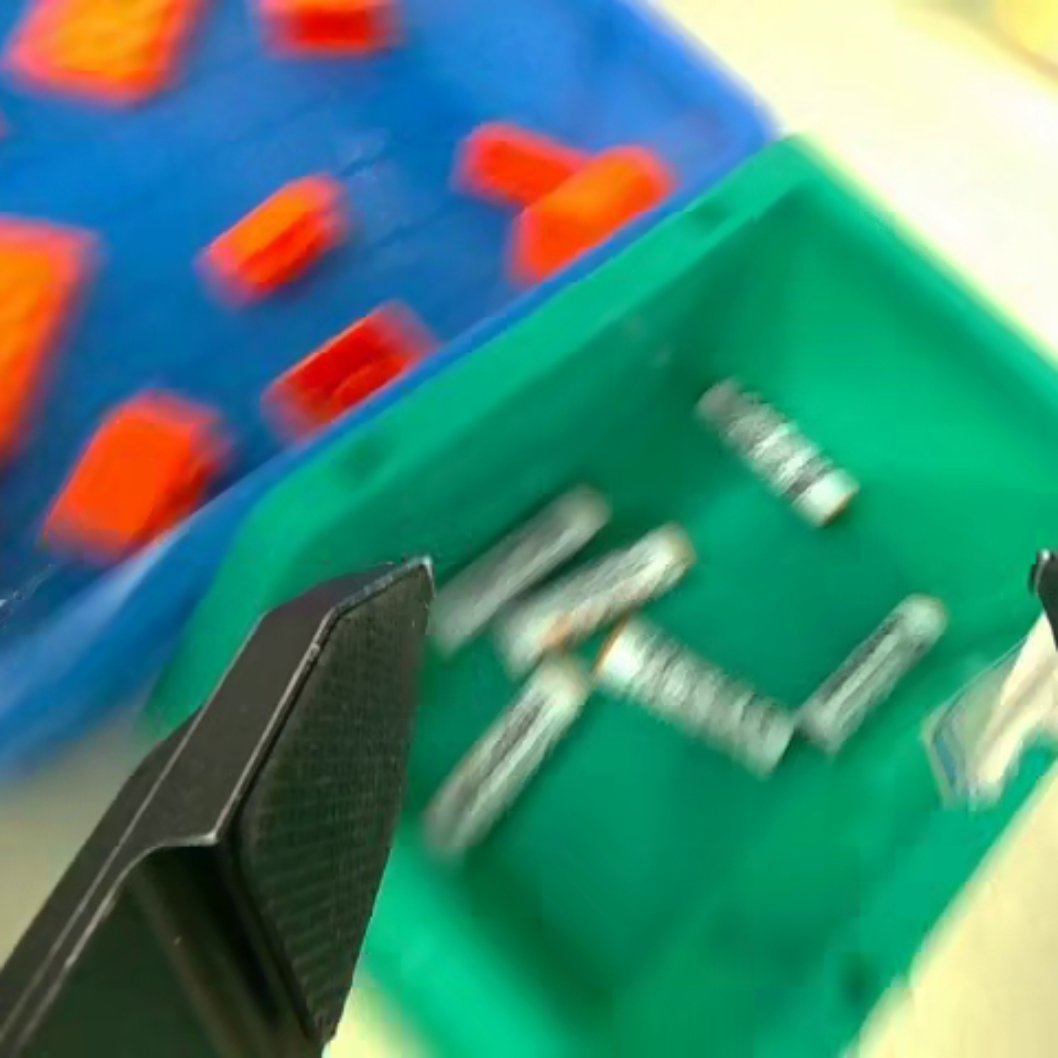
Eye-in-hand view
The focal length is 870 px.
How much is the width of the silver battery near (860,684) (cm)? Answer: Around 1.5 cm.
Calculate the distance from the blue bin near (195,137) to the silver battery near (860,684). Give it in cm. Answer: Around 24.8 cm.
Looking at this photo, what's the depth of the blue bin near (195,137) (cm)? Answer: Around 25.6 cm.
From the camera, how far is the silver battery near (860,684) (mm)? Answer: Around 228 mm.
